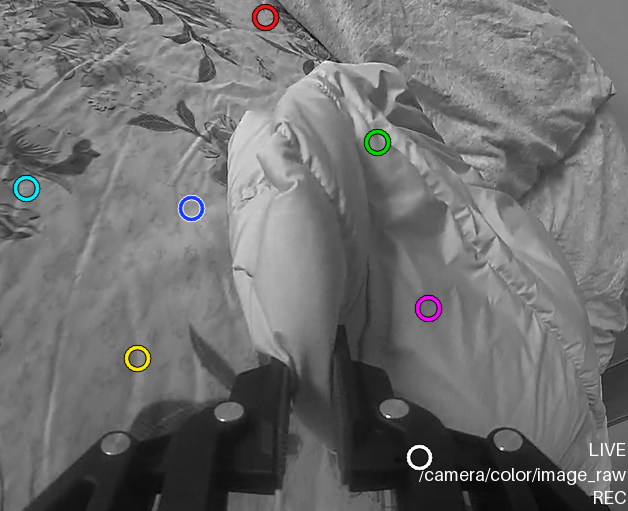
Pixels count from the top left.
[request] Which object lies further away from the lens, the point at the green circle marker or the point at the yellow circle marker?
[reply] The point at the green circle marker.
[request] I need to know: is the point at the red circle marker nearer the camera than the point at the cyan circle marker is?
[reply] No
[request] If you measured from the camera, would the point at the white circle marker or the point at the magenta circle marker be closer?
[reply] The point at the white circle marker sits closer.
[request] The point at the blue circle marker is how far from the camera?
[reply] The camera is 18.4 cm from the point at the blue circle marker.
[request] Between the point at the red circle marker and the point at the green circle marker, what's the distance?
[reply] Somewhere around 31.5 cm.
